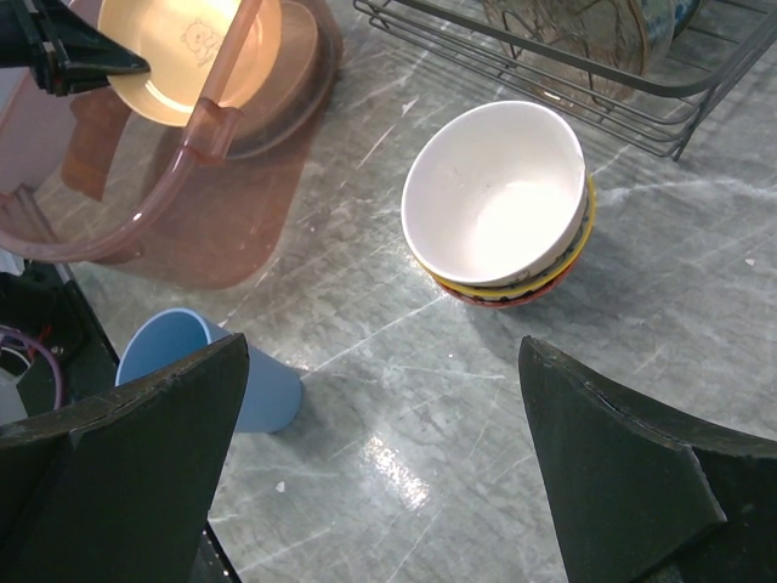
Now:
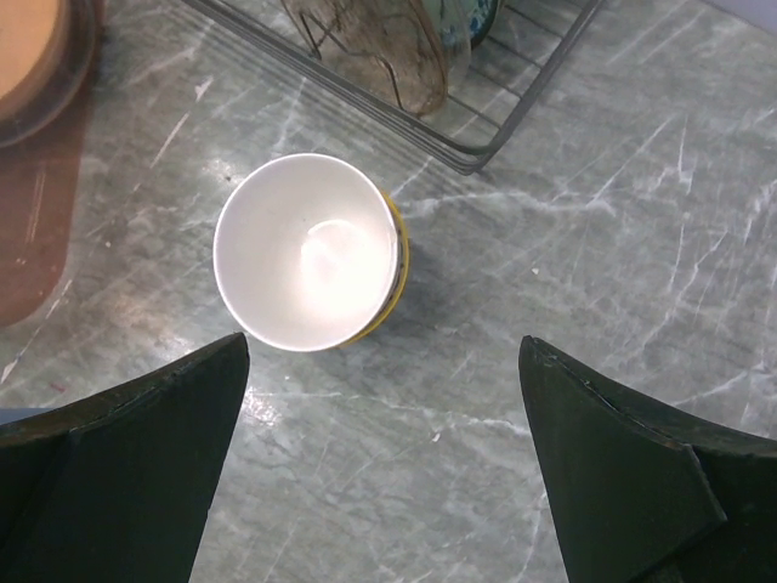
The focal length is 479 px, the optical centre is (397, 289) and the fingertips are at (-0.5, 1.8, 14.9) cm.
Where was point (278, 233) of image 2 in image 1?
[461, 197]
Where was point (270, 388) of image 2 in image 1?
[432, 363]
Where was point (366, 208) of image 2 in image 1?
[553, 160]
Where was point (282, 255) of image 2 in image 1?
[462, 218]
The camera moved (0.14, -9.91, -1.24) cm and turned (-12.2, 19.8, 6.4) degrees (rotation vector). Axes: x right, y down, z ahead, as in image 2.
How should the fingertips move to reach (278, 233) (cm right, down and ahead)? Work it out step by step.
In image 1: (461, 197)
Lens distortion: small
Without the rotation = (461, 197) rotated by (12.2, -19.8, -6.4) degrees = (274, 84)
Parallax in y = 84 - 233 = -149 px
Pixels from centre = 84 - 289 = -205 px
Depth = (focal length · move down - pixels from centre · move ahead) / parallax = (479 · (-9.91) - (-205) · (-1.24)) / (-149) = (-4746.89 - 254.2) / (-149) = -5001.09 / (-149) = 33.6 cm
Right of the camera = (x - centre x) · depth / focal length = (278 - 397) · 33.6 / 479 = -8.3 cm
Down from the camera = (y - centre y) · depth / focal length = (233 - 289) · 33.6 / 479 = -3.9 cm
From the fingertips = (right, down, depth) - fingertips = (-8.3, -3.9, 33.6) - (-0.5, 1.8, 14.9) = (-7.8, -5.7, 18.7) cm
Is that point where the fingertips would close? no
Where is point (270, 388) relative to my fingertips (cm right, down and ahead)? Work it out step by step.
In image 1: (432, 363)
Lens distortion: small
Without the rotation = (432, 363) rotated by (12.2, -19.8, -6.4) degrees = (266, 265)
Parallax in y = 265 - 388 = -123 px
Pixels from centre = 265 - 289 = -24 px
Depth = (focal length · move down - pixels from centre · move ahead) / parallax = (479 · (-9.91) - (-24) · (-1.24)) / (-123) = (-4746.89 - 29.76) / (-123) = -4776.65 / (-123) = 38.8 cm
Right of the camera = (x - centre x) · depth / focal length = (270 - 397) · 38.8 / 479 = -10.3 cm
Down from the camera = (y - centre y) · depth / focal length = (388 - 289) · 38.8 / 479 = 8.0 cm
From the fingertips = (right, down, depth) - fingertips = (-10.3, 8.0, 38.8) - (-0.5, 1.8, 14.9) = (-9.8, 6.2, 23.9) cm
Is that point where the fingertips would close? no
